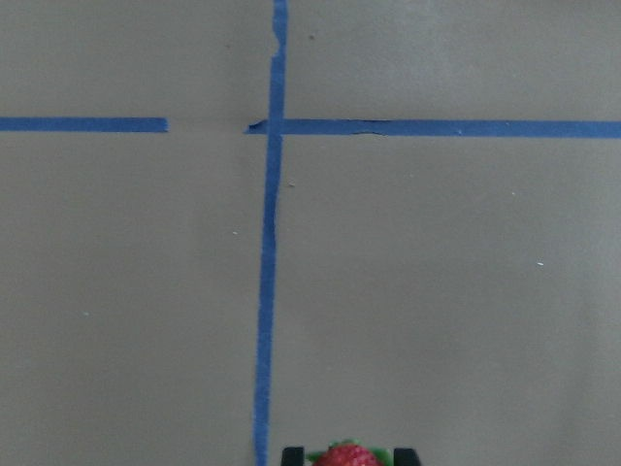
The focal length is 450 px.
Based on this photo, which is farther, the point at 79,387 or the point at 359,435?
the point at 79,387

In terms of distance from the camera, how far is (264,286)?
279 millimetres

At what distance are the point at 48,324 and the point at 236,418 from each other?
14.0cm

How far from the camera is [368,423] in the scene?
266 millimetres

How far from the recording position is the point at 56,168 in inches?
11.85

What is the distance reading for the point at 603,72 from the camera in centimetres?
26.2

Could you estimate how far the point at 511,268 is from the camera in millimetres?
262

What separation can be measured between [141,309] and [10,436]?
12.4 centimetres

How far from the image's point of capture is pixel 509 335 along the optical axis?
10.23 inches

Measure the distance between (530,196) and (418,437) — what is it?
15.6 centimetres

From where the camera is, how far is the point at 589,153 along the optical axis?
26.1 cm

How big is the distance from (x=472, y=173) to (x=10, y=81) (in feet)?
1.033

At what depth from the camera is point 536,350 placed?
0.258m

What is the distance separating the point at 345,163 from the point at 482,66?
0.330 ft

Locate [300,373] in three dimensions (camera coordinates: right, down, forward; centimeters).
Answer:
(-0.7, 8.6, 27.3)

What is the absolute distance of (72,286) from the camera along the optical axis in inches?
11.61

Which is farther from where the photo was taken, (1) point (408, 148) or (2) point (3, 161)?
(2) point (3, 161)

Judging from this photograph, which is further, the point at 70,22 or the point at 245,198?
the point at 70,22

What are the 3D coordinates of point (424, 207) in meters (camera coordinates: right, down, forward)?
(0.068, -0.015, 0.270)

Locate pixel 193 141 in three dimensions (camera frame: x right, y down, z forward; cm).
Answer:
(-7.6, -5.8, 29.0)

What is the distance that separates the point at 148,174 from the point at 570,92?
0.264 metres
